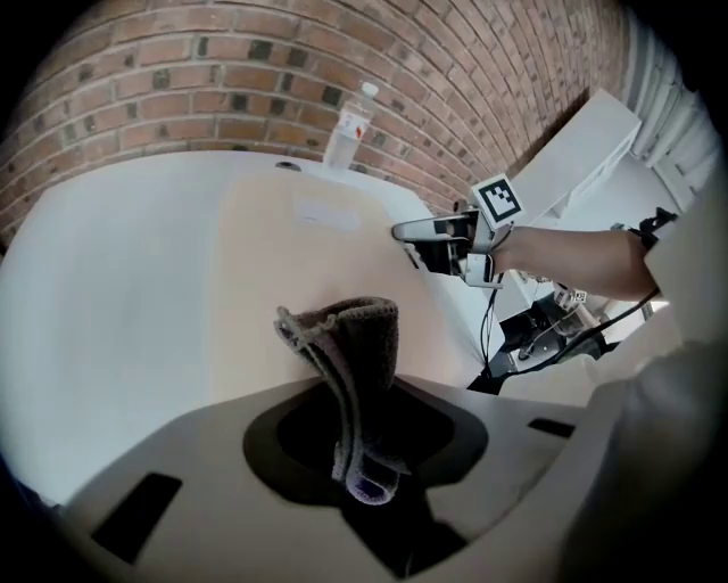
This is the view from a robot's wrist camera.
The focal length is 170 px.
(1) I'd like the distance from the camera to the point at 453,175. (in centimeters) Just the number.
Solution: 62.6
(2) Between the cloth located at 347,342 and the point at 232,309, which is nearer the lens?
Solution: cloth located at 347,342
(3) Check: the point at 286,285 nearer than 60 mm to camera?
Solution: no
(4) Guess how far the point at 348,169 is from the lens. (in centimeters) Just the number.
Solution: 47.0
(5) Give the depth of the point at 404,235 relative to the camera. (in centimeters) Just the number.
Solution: 23.9
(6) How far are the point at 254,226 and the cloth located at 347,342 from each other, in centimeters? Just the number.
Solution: 15.1
